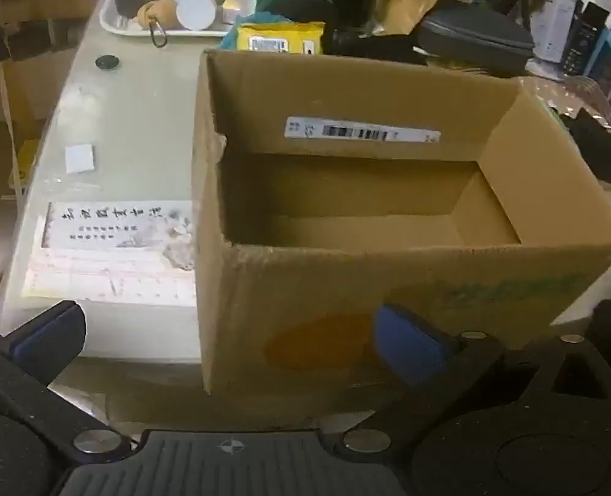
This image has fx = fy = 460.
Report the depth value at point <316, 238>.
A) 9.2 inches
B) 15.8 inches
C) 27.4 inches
B)
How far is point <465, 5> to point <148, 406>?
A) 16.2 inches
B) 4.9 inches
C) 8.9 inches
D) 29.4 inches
D)
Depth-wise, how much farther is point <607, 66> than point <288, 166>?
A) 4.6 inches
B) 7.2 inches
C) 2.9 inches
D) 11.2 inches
D)
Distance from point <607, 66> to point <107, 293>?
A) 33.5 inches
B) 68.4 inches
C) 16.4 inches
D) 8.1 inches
A)
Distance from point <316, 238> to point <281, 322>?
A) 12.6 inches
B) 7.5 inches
B)
